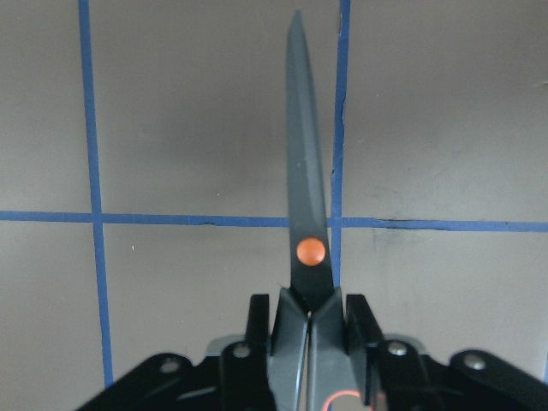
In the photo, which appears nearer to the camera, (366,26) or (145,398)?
(145,398)

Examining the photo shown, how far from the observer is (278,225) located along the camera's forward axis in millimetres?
387

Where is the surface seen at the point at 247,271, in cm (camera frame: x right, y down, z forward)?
(-3.0, 6.7, 39.7)

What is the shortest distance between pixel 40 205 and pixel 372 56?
0.353 metres

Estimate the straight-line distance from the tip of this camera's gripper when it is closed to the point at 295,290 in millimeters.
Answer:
29

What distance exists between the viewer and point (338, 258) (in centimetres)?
39.2

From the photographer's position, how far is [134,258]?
398 mm

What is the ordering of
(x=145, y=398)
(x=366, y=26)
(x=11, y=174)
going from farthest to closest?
(x=11, y=174), (x=366, y=26), (x=145, y=398)

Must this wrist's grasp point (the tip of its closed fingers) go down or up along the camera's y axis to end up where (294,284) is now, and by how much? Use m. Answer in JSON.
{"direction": "up", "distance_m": 0.028}

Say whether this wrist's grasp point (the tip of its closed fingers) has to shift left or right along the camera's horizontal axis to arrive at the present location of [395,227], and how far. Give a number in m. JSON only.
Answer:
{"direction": "right", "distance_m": 0.103}

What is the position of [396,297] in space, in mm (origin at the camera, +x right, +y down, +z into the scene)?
(118, 93, 397)

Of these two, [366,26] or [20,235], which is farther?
[20,235]

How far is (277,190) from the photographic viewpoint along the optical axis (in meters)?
0.383

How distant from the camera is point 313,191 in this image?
151 millimetres

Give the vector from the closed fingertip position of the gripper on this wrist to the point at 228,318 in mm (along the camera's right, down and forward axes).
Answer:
(-63, 59, 245)

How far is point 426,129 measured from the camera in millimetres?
376

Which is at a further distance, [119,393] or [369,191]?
[369,191]

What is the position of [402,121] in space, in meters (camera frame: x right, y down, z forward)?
(0.118, -0.079, 0.375)

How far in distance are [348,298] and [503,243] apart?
11.88 inches

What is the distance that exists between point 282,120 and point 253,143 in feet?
0.113

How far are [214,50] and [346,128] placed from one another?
5.64 inches

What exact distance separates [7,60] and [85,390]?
0.342 meters

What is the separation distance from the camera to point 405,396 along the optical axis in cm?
8.8

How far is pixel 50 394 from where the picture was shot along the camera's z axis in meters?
0.425

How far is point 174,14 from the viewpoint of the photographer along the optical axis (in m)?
0.364

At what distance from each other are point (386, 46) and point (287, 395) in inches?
12.81

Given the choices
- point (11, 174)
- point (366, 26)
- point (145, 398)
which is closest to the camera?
point (145, 398)
